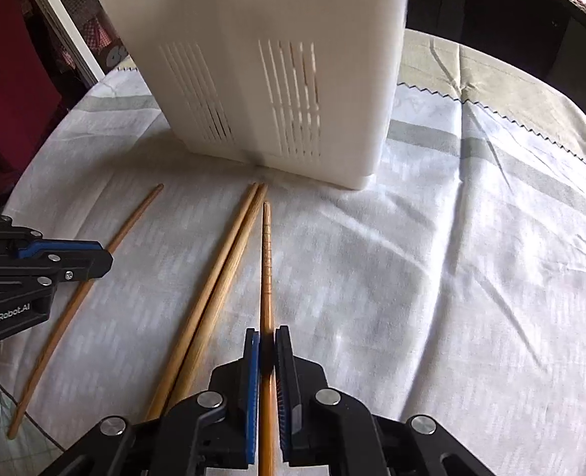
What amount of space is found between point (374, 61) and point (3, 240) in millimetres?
204

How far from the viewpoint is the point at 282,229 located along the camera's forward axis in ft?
0.573

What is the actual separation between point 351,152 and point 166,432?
5.62 inches

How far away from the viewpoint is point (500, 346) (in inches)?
5.25

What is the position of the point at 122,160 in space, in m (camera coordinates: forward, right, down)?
(0.217, -0.136, -0.066)

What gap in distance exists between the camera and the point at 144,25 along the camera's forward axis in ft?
0.356

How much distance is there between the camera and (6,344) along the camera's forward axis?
0.152 m

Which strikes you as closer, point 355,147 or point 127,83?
point 355,147

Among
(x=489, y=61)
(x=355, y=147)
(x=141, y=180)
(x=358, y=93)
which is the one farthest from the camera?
(x=489, y=61)

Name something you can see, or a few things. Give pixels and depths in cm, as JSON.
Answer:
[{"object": "orange-brown chopstick", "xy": [265, 260], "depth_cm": 15.0}, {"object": "holder", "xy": [264, 59], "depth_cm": 11.5}]

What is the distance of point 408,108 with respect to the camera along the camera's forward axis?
8.47 inches

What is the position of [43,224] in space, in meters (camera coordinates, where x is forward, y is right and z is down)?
(0.199, -0.209, -0.017)

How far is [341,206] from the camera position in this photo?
178mm

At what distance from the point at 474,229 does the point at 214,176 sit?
168mm

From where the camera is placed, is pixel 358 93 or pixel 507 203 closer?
pixel 358 93

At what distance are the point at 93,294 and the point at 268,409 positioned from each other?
13.6cm

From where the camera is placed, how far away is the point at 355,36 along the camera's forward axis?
0.301ft

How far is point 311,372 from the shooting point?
8.9 centimetres
